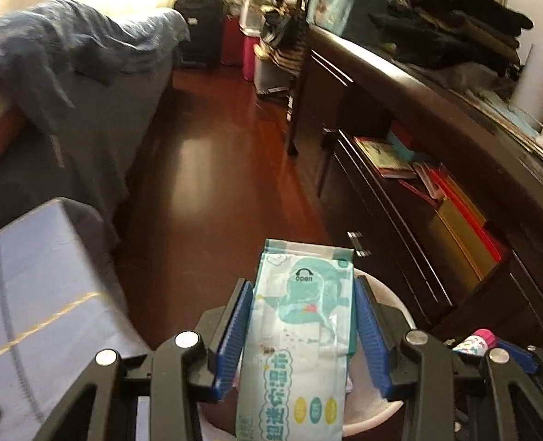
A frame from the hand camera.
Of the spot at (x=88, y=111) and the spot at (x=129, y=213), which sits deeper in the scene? the spot at (x=129, y=213)
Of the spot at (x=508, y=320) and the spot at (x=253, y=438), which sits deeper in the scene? the spot at (x=508, y=320)
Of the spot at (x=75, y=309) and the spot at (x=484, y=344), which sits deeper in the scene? the spot at (x=75, y=309)
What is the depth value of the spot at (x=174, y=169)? roughly 1164 millimetres
